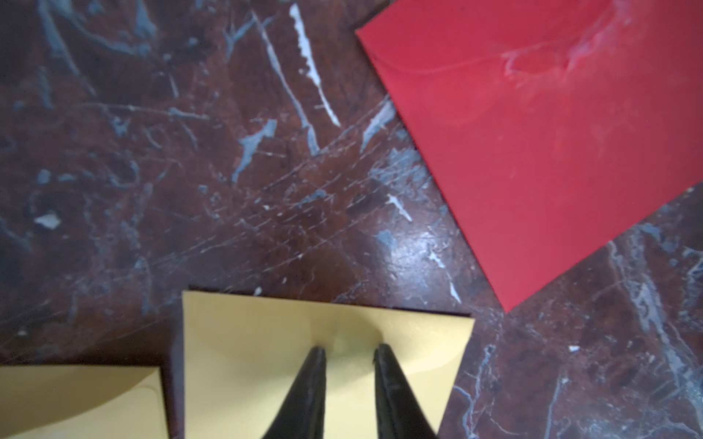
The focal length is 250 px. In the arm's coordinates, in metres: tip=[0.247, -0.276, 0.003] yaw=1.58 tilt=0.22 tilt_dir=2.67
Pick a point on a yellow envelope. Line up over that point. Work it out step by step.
Yellow envelope: at (250, 337)
Where the gripper would land: (349, 353)
Error right in the image ≈ -0.037 m
Error up in the image ≈ 0.010 m
Image right, in the arm's axes = (cos(yaw), sin(yaw)) = (cos(1.58), sin(1.58)) = (-0.009, 1.000)
Image up, in the arm's axes = (-sin(yaw), cos(yaw)) = (-1.000, -0.009)
Move = error right × image right + error up × image up = -0.037 × (-0.009, 1.000) + 0.010 × (-1.000, -0.009) = (-0.010, -0.037) m
Goal = tip + move = (0.247, -0.276) + (-0.010, -0.037) = (0.237, -0.313) m
Length of the move = √((-0.010)² + (-0.037)²) = 0.038 m
Lined up before moving (within 0.02 m)? 0.038 ≥ 0.02, so no
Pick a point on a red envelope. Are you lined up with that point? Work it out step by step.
Red envelope: at (547, 96)
Where the gripper would land: (349, 353)
Error right in the image ≈ 0.063 m
Error up in the image ≈ 0.087 m
Image right, in the arm's axes = (cos(yaw), sin(yaw)) = (cos(1.58), sin(1.58)) = (-0.009, 1.000)
Image up, in the arm's axes = (-sin(yaw), cos(yaw)) = (-1.000, -0.009)
Move = error right × image right + error up × image up = 0.063 × (-0.009, 1.000) + 0.087 × (-1.000, -0.009) = (-0.088, 0.062) m
Goal = tip + move = (0.247, -0.276) + (-0.088, 0.062) = (0.159, -0.214) m
Length of the move = √((-0.088)² + 0.062²) = 0.108 m
Lined up (within 0.02 m)? 0.108 ≥ 0.02, so no
